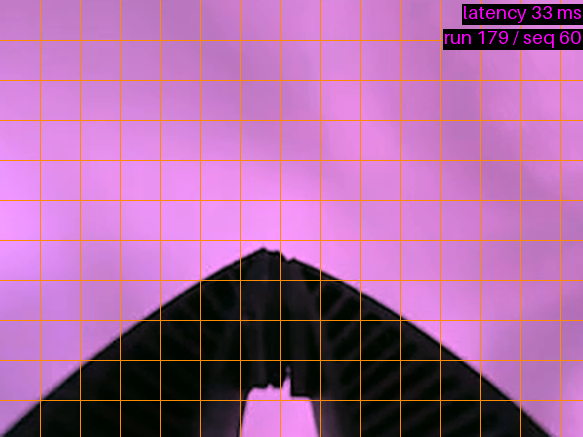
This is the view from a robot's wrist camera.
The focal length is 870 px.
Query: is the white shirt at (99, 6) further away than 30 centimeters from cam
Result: No
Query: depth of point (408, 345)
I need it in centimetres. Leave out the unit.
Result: 10.7
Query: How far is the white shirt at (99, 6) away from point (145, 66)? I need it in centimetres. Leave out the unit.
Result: 1.4
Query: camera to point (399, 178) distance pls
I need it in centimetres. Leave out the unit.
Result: 16.9
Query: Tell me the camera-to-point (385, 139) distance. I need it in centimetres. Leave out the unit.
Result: 16.7
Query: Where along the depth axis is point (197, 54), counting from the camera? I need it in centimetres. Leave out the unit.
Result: 16.3
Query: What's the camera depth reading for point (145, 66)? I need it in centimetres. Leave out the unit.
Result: 16.4
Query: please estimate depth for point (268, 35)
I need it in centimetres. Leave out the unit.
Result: 16.1
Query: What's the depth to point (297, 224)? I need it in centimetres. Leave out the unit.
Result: 17.1
